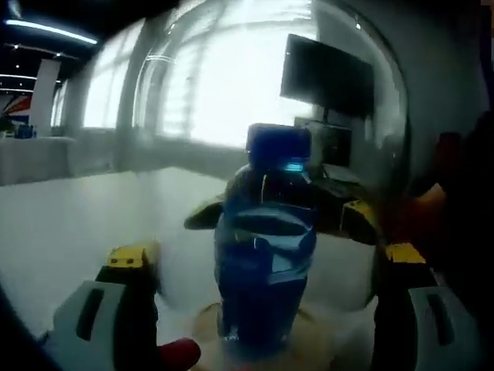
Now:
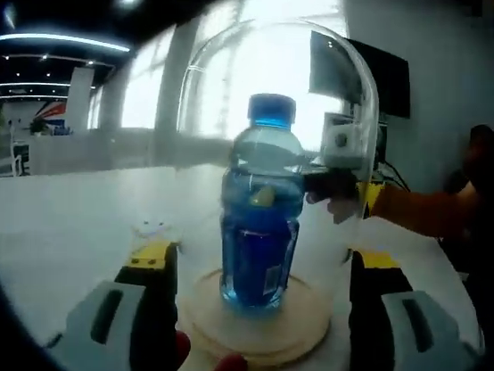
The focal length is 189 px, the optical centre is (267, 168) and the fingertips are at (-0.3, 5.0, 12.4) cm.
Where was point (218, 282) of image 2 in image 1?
[216, 318]
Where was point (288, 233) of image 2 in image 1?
[302, 281]
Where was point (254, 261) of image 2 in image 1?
[263, 312]
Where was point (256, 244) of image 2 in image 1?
[265, 295]
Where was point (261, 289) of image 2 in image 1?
[270, 337]
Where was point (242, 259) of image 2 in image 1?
[249, 310]
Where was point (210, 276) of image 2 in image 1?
[208, 309]
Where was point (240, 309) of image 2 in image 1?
[243, 351]
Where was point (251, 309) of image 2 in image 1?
[255, 350]
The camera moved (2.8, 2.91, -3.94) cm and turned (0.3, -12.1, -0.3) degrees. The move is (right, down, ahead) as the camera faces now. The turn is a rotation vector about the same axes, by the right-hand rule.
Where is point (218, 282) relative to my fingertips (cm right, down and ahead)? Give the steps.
In image 1: (216, 318)
Lens distortion: too large to triangulate
Depth by eye ≈ 20.0 cm
Right of the camera ≈ -6.1 cm
Down from the camera ≈ 14.3 cm
From the fingertips = (right, down, depth) − fingertips = (-6.1, 14.3, 20.0) − (-0.3, 5.0, 12.4) = (-5.8, 9.3, 7.6) cm
If I closed now, would that point be between the fingertips? no
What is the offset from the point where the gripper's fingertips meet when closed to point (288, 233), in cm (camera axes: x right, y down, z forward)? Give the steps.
In image 1: (302, 281)
Lens distortion: too large to triangulate
Depth by eye ≈ 14.0 cm
Right of the camera ≈ 1.6 cm
Down from the camera ≈ 5.0 cm
From the fingertips = (right, down, depth) − fingertips = (1.6, 5.0, 14.0) − (-0.3, 5.0, 12.4) = (1.9, 0.0, 1.6) cm
If I closed now, would that point be between the fingertips? no
